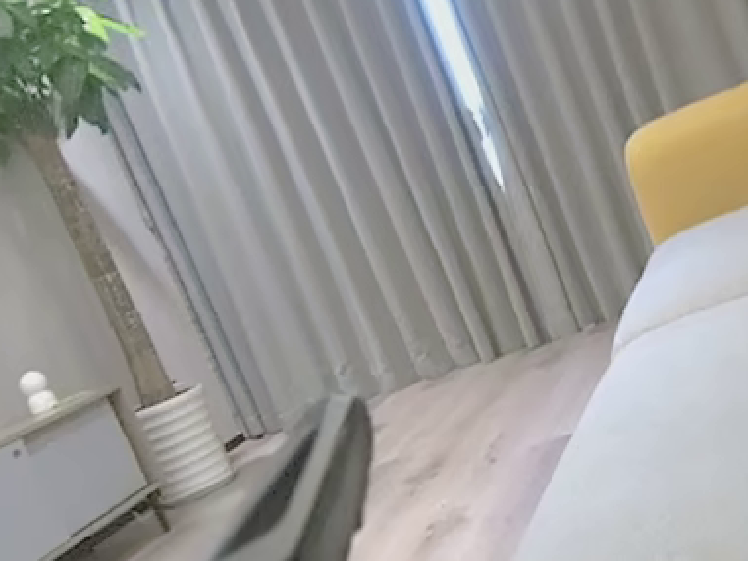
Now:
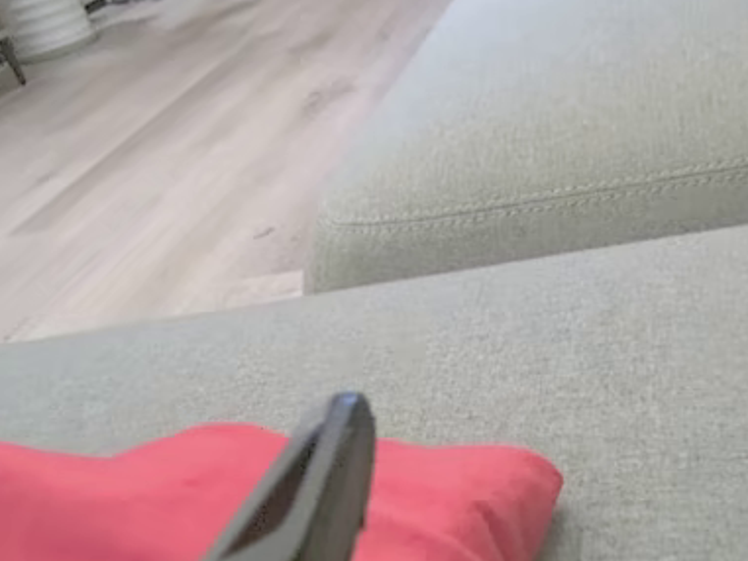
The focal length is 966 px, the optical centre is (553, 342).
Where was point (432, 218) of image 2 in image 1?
out of view
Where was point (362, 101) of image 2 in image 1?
[473, 534]
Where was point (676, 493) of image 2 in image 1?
out of view
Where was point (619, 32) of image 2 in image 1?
out of view
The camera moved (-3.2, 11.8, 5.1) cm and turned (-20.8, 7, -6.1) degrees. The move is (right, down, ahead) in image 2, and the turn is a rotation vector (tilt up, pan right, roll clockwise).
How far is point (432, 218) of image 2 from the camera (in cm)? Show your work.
Match in image 1: out of view, so can't triangulate
Depth ≈ 54.5 cm
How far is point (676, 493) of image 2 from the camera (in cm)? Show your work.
Match in image 1: out of view, so can't triangulate
Depth ≈ 23.4 cm
